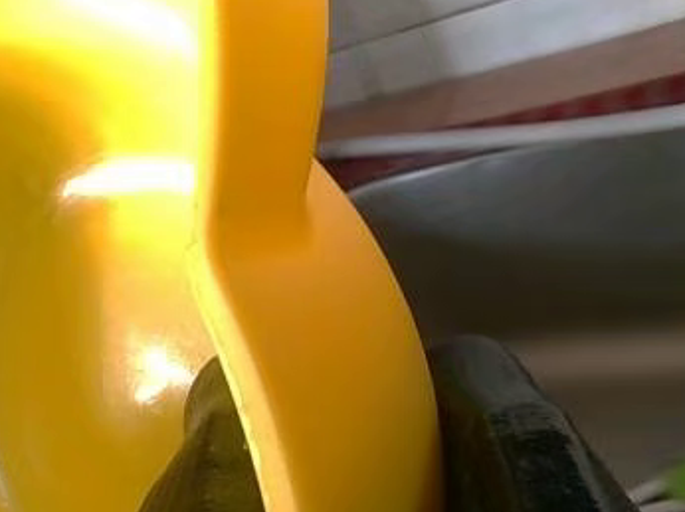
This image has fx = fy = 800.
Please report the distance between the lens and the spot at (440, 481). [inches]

about 2.8 in

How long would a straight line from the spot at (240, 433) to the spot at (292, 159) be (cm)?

about 2.3 cm

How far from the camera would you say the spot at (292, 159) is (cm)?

about 6.5 cm

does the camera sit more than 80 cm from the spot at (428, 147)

no

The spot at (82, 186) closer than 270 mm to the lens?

yes

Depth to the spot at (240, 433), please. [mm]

about 66 mm

